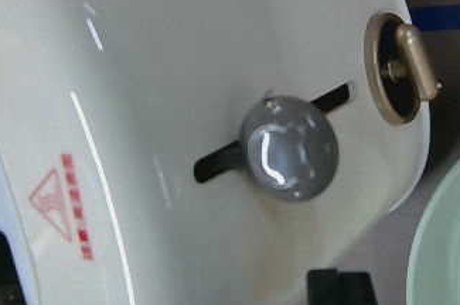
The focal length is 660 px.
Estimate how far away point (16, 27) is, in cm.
14.4
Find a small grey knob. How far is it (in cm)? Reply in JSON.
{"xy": [288, 148], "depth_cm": 14.3}
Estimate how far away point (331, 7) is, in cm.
20.3
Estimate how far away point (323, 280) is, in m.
0.151
